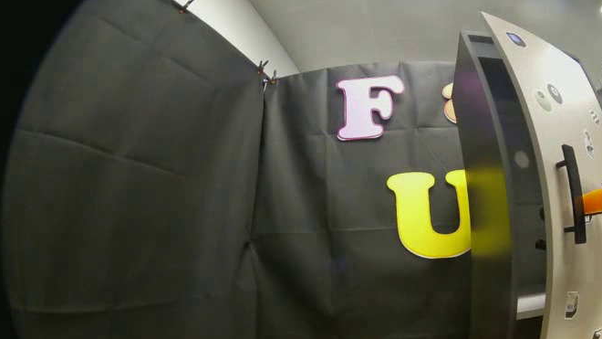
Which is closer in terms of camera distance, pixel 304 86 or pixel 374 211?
pixel 374 211

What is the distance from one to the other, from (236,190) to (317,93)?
640mm

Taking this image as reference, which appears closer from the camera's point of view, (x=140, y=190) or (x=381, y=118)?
(x=140, y=190)

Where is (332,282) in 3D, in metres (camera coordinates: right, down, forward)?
(0.107, 0.455, 0.960)

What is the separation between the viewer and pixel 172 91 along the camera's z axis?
1.007m

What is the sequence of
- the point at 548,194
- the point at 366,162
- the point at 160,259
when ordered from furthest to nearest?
the point at 366,162 > the point at 160,259 > the point at 548,194

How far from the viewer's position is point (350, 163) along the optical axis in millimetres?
1131

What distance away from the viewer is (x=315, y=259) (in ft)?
3.355

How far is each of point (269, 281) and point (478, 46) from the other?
3.753 ft

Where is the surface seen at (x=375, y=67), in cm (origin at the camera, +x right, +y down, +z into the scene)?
(33.6, -58.4, 132.3)

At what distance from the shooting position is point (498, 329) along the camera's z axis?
0.420 m

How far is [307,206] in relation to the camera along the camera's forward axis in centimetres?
112.9

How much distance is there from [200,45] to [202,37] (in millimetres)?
76

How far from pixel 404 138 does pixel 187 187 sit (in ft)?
2.711

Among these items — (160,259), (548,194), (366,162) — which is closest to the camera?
(548,194)

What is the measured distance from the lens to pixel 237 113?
1343 millimetres

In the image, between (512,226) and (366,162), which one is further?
(366,162)

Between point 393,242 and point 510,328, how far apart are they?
574 mm

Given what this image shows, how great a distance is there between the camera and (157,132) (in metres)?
0.907

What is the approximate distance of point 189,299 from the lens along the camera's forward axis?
80.7 centimetres

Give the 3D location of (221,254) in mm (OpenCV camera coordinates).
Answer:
(-302, 339, 1003)

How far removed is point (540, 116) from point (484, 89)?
18.9 centimetres

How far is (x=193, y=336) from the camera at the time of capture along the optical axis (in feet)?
2.463
